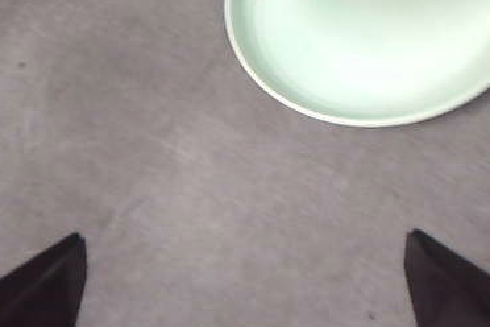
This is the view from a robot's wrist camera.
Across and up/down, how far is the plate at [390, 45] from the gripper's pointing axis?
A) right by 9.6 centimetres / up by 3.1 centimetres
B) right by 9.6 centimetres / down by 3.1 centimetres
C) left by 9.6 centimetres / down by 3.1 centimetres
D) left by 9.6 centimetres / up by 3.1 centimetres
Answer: B
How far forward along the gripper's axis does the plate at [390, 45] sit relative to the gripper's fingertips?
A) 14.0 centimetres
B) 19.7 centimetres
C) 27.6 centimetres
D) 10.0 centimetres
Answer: C
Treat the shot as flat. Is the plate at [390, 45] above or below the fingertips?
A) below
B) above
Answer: B
